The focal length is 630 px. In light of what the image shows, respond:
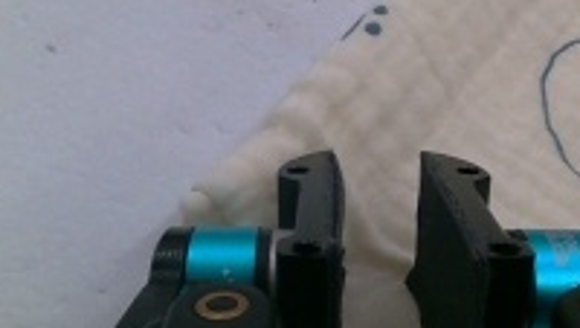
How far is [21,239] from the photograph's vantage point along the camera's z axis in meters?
0.111

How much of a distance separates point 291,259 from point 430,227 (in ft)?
0.086

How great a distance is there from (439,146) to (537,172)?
18 mm

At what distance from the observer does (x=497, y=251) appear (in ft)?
0.241

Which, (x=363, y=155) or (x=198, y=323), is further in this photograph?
(x=363, y=155)

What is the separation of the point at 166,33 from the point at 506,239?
92mm

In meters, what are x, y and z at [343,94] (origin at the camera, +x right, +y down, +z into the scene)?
(0.010, -0.012, 0.111)

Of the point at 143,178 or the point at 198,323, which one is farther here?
the point at 143,178

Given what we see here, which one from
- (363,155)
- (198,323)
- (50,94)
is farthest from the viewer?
(50,94)

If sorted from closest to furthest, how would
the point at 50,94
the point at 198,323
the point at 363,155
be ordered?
the point at 198,323 → the point at 363,155 → the point at 50,94

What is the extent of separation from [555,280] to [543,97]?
71 mm

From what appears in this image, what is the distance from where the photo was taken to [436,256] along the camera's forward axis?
0.282 feet

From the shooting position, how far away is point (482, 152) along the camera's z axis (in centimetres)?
11.3

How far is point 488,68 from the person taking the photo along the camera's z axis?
129mm

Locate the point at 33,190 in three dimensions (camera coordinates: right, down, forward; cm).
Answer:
(-4.7, 0.5, 11.7)

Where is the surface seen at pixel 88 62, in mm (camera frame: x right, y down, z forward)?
(-42, -21, 134)

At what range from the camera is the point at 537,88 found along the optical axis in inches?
5.32

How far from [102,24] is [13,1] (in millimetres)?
21

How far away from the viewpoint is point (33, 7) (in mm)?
141

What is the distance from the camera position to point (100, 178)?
119 millimetres

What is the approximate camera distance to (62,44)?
135mm

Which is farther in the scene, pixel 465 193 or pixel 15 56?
pixel 15 56

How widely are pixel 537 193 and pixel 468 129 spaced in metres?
0.018
